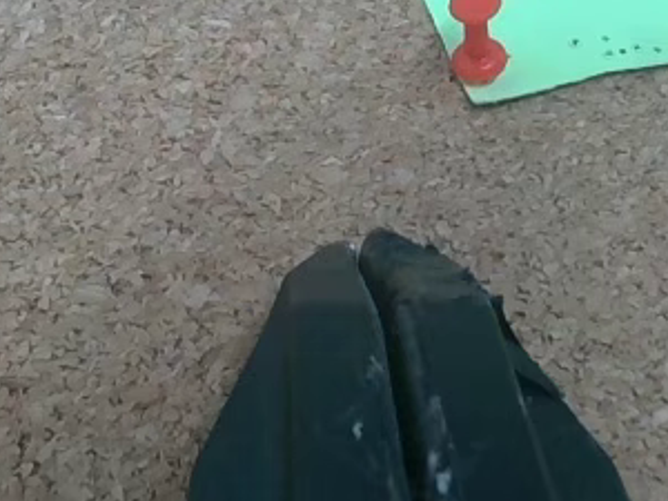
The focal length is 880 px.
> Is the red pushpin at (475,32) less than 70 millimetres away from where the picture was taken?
No
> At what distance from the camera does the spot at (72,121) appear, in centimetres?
Around 11.4 centimetres
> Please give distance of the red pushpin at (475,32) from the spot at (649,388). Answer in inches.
Around 2.0 inches
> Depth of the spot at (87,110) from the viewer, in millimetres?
Around 115 millimetres
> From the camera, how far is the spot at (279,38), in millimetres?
Around 125 millimetres
